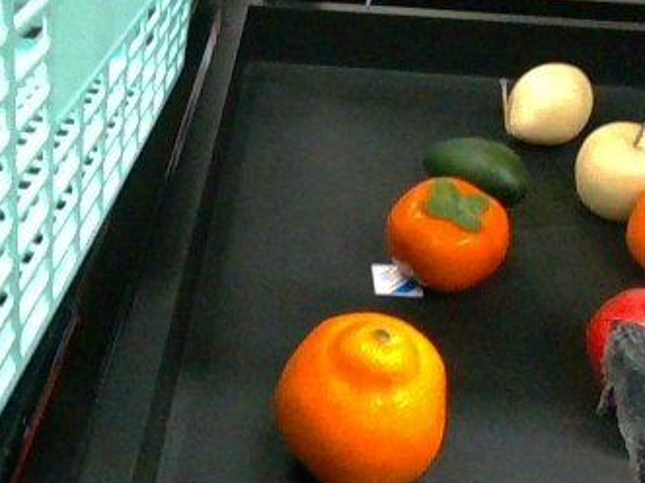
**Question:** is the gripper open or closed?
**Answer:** i can't tell, since not enough of the gripper is in view.

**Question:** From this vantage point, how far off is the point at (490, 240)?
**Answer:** ~59.8 centimetres

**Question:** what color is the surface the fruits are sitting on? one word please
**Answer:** black

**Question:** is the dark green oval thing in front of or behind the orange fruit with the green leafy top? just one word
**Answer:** behind

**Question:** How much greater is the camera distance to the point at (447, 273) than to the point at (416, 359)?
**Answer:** ~16.1 centimetres

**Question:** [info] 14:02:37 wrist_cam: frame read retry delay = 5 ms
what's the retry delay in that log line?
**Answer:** the retry delay is 5 ms.

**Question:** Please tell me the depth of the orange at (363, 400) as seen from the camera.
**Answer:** ~42.0 centimetres

